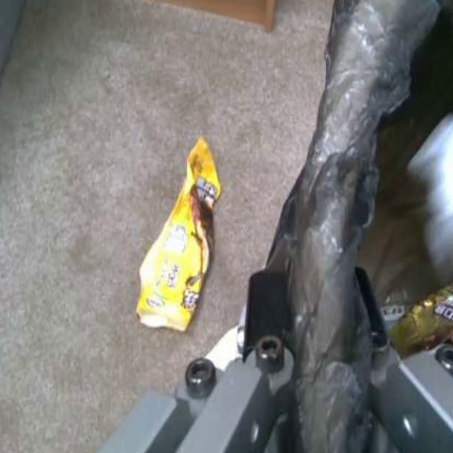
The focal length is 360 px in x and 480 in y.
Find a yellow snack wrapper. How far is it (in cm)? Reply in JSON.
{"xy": [175, 264], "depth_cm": 45.0}
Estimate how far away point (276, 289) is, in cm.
12.3
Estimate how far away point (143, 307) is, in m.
0.426
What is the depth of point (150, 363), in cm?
41.5
